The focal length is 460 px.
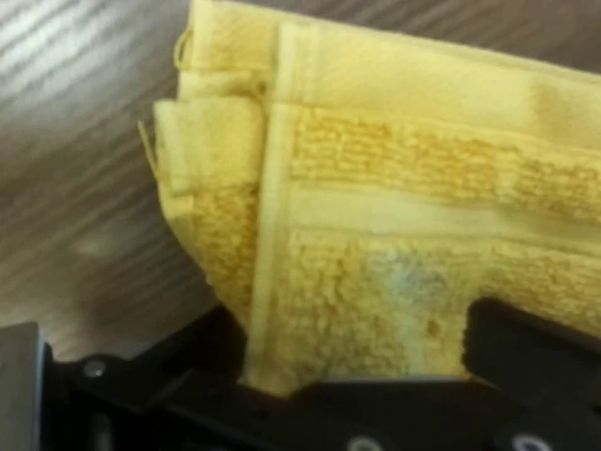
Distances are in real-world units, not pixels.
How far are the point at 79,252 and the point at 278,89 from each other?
0.073m

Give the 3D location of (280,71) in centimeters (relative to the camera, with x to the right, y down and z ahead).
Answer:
(-0.5, -3.9, 11.7)

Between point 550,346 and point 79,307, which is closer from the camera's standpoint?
point 550,346

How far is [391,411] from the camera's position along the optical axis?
87 millimetres

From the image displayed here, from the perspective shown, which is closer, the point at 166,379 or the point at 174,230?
the point at 166,379

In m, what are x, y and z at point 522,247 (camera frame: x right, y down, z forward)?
(0.062, 0.006, 0.136)

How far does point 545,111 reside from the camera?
13.1 centimetres

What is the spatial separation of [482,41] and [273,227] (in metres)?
0.077

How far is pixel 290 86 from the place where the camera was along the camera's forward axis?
0.386 feet

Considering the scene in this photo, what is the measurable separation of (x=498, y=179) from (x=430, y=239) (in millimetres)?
24

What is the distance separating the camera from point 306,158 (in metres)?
0.120

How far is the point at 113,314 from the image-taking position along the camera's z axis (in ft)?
0.440

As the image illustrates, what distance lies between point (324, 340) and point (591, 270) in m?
0.079

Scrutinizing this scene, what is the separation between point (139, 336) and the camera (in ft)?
0.449

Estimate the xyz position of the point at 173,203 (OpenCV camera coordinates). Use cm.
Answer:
(-3.3, -0.6, 11.8)

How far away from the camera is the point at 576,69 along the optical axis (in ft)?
0.445

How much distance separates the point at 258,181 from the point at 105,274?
0.176 ft

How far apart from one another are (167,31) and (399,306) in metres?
0.097

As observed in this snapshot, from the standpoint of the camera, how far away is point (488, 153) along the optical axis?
12.9 centimetres

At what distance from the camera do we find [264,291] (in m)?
0.123
